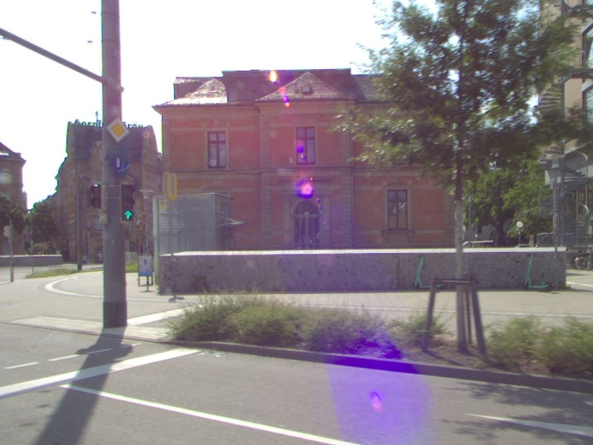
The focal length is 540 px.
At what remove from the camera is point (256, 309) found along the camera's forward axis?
10143 mm

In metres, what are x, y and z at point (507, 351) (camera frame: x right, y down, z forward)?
(2.96, 1.73, 7.23)

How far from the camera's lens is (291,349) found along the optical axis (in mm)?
8502

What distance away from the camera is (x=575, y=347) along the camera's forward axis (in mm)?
6485

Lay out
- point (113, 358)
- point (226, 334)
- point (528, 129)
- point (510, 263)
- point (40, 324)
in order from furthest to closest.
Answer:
point (510, 263) > point (40, 324) > point (226, 334) > point (113, 358) > point (528, 129)

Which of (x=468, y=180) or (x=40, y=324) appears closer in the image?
(x=468, y=180)

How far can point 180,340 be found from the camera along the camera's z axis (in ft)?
32.8

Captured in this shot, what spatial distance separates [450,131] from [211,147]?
3173 cm

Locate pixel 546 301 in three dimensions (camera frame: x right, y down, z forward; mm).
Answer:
(6683, 2006, 13763)

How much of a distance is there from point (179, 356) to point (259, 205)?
2864 cm

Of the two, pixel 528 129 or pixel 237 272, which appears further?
pixel 237 272

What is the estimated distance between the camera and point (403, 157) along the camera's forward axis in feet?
28.3

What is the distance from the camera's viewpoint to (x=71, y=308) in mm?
16007

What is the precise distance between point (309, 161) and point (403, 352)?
3529 centimetres

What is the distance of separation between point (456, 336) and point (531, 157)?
313cm

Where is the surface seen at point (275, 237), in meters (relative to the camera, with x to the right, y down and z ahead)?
(-1.34, 1.01, 36.13)

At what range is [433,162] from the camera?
751 centimetres

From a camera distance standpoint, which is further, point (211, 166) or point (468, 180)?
point (211, 166)

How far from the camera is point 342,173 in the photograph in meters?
35.9

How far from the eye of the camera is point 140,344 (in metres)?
9.92

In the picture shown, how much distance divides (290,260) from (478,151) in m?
12.6

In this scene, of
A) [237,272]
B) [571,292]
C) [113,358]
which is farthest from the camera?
[237,272]

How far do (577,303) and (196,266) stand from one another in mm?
12835
